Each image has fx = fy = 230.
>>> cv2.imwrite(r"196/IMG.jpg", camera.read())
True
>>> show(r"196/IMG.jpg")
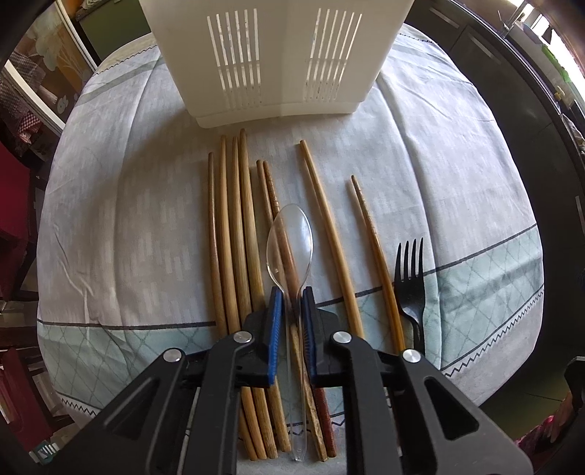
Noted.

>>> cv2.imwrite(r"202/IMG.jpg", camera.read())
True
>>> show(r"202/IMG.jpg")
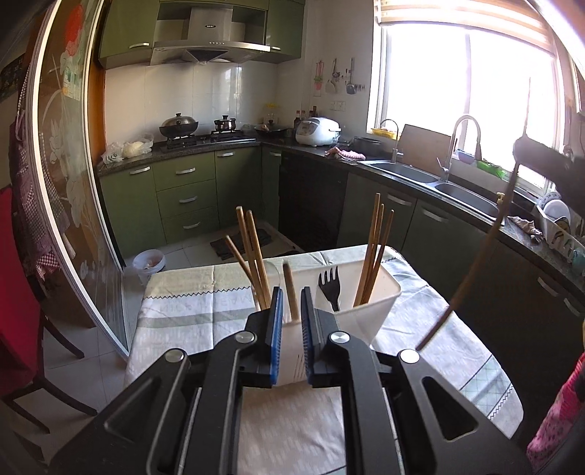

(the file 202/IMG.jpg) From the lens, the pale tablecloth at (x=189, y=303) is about 376 mm away.
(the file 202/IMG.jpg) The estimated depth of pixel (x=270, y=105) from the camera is 2082 mm.
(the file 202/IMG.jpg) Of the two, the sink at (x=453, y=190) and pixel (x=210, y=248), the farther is pixel (x=210, y=248).
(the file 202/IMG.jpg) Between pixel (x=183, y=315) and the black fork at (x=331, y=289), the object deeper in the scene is pixel (x=183, y=315).
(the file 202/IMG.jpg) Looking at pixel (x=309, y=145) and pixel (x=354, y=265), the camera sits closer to pixel (x=354, y=265).
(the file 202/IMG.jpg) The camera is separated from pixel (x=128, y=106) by 1292 mm.
